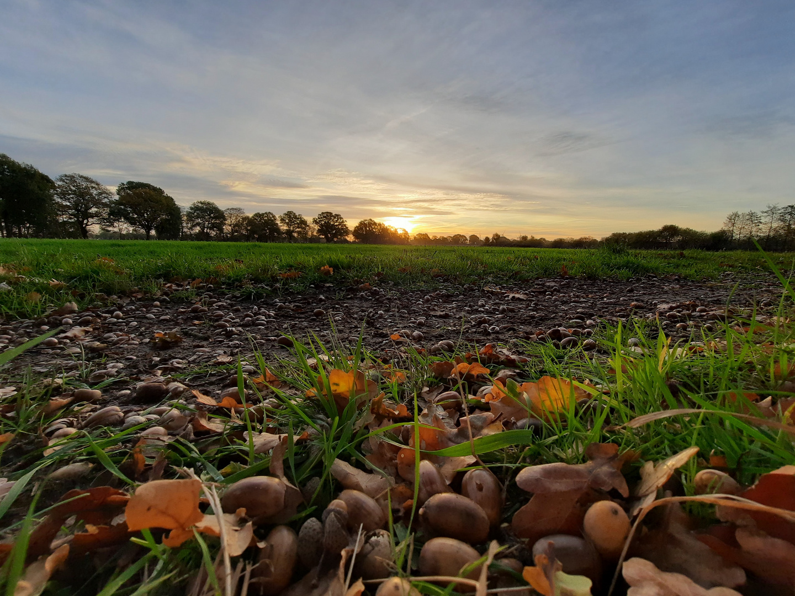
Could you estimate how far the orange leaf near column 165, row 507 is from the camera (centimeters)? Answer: It's 16.2 cm away.
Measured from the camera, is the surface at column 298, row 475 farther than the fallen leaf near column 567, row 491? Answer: Yes
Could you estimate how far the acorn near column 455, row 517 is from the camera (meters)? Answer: Approximately 0.172 m.
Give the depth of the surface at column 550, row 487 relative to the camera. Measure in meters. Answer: Somewhere near 0.175 m.
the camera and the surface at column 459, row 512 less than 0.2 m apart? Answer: Yes
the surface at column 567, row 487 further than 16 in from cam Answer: No
